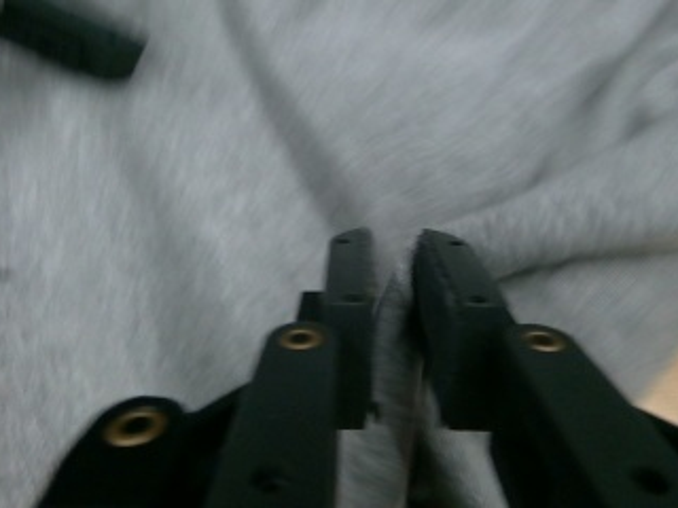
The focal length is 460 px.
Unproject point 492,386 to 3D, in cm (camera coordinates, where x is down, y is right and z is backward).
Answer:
(2.2, 2.6, -7.6)

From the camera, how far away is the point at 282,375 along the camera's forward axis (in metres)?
0.063

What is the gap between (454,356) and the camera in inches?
3.02

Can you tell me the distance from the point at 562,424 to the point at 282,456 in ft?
0.109

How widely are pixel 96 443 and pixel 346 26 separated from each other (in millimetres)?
161

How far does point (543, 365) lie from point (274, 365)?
0.038 m

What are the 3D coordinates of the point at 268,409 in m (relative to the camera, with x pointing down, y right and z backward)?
(0.019, -0.009, -0.057)

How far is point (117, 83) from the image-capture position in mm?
158

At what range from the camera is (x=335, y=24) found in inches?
6.78

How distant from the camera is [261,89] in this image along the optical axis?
0.161 metres

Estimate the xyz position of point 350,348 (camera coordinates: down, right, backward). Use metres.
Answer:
(0.016, 0.002, -0.078)

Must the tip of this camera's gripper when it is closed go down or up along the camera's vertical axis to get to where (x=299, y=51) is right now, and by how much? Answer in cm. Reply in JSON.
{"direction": "up", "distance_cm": 7.9}

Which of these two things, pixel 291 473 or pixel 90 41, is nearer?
pixel 291 473

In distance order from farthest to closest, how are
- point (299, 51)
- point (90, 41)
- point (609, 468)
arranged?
point (299, 51)
point (90, 41)
point (609, 468)

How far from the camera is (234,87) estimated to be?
163 mm

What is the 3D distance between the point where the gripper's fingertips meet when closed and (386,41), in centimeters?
10.1

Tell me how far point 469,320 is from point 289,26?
14.0 centimetres

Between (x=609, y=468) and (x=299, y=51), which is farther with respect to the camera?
(x=299, y=51)

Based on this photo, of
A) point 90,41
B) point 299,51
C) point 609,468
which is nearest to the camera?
point 609,468

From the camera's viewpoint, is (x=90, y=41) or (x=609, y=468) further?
(x=90, y=41)

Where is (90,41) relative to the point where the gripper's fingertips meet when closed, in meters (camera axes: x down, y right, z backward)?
(-0.072, -0.090, -0.032)

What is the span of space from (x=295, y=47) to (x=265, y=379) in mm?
138

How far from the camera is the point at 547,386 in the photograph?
0.060m

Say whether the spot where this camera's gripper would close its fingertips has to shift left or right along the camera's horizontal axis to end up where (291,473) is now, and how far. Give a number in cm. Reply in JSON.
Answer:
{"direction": "left", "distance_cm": 1.8}

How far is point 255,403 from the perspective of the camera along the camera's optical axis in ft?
0.190

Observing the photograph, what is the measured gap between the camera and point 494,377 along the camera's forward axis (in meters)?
0.075

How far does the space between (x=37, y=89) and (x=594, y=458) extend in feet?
0.586
